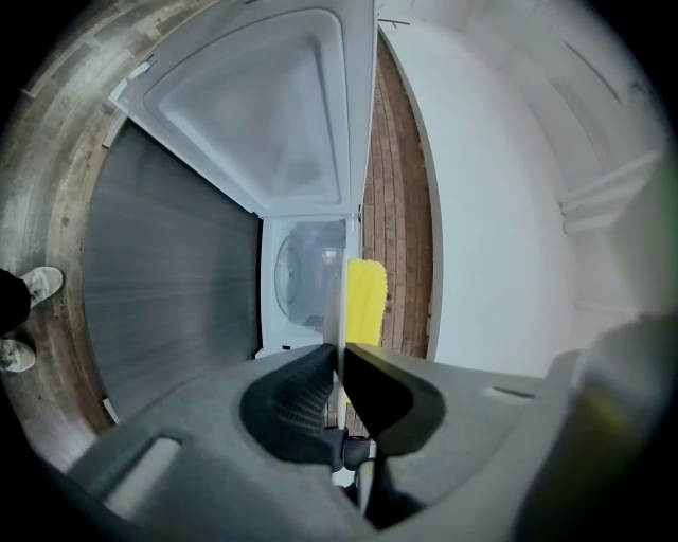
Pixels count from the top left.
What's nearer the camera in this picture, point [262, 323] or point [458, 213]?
point [262, 323]
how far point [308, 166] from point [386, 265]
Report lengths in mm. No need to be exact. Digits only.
698
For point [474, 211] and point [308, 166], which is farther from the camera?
point [474, 211]
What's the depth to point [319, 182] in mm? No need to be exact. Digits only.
235
